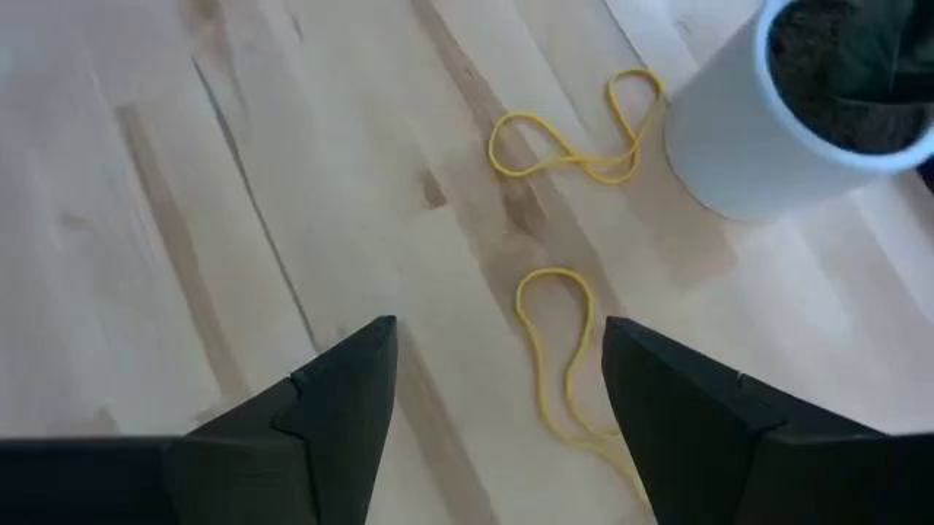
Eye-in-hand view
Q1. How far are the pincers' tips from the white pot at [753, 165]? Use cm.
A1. 17.1 centimeters

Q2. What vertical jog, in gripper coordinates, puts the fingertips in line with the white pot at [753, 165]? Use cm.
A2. up 2.1 centimeters

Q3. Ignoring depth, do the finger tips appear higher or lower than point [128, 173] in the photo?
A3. lower

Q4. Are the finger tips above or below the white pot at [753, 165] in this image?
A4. below

